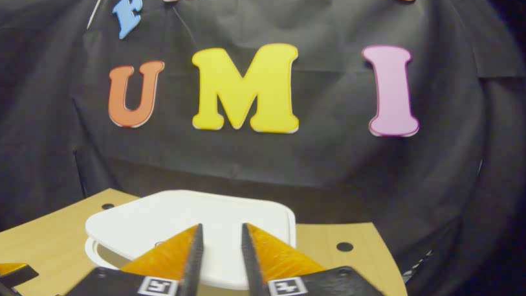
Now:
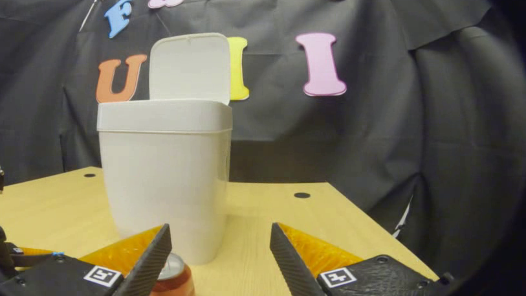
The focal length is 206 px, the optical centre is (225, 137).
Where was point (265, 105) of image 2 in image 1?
[318, 143]
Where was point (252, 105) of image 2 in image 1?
[301, 140]
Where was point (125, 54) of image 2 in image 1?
[138, 59]
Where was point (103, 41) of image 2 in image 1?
[113, 43]
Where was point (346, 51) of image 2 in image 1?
[420, 75]
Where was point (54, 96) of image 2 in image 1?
[63, 110]
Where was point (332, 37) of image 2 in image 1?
[406, 54]
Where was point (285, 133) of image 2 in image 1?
[339, 179]
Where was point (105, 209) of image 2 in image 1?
hidden
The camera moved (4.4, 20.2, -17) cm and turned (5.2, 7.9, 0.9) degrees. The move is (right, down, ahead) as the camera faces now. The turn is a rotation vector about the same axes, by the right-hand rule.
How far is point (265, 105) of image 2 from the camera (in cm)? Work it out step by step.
Match in image 1: (318, 143)
Lens distortion: too large to triangulate
Depth by eye ≈ 75.1 cm
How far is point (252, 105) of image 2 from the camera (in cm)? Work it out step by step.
Match in image 1: (301, 140)
Lens distortion: too large to triangulate
Depth by eye ≈ 76.6 cm
